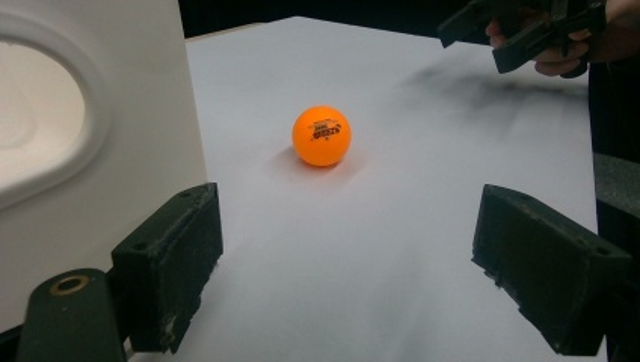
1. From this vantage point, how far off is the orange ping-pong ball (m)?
0.208 m from the camera.
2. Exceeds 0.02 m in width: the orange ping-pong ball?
yes
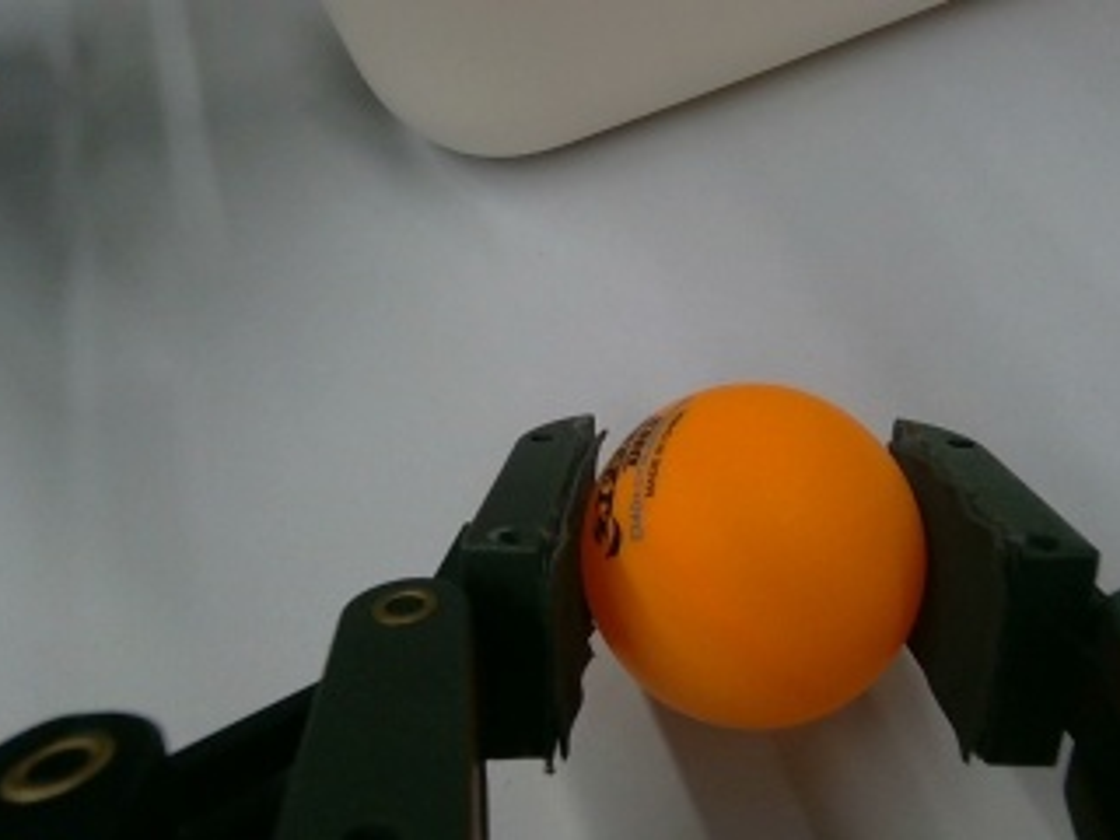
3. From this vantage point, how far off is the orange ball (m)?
0.064 m from the camera.
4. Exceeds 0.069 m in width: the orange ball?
no
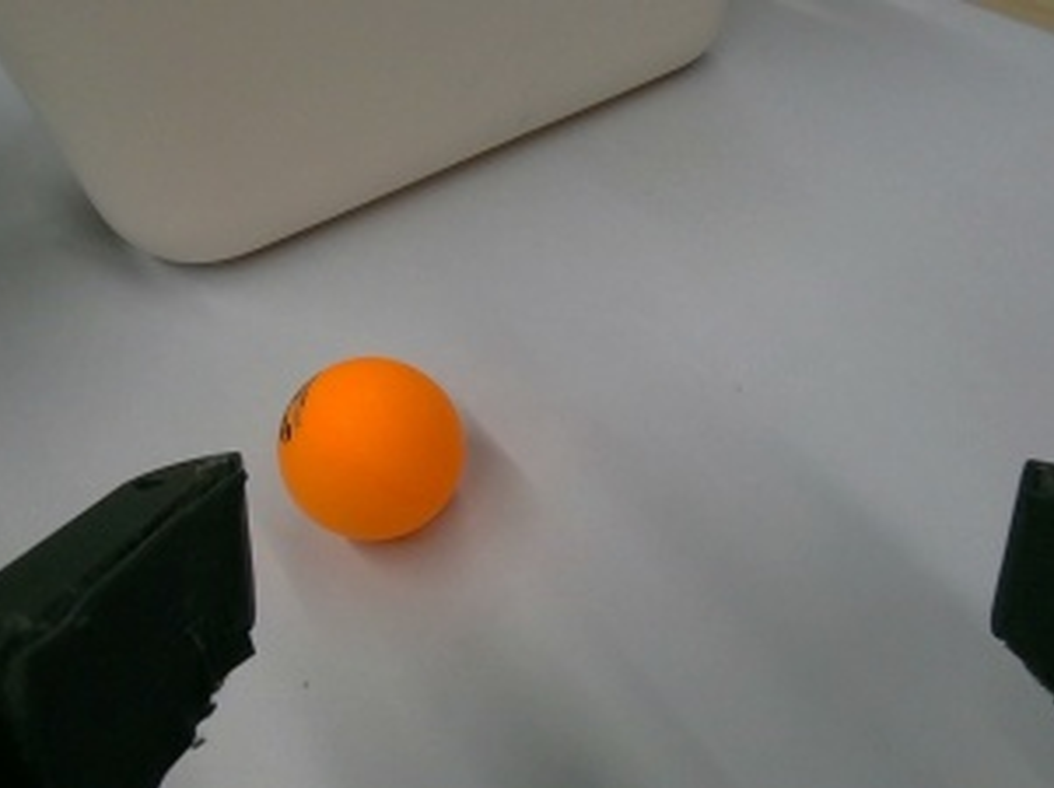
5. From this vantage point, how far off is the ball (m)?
0.154 m from the camera.
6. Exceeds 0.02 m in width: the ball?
yes
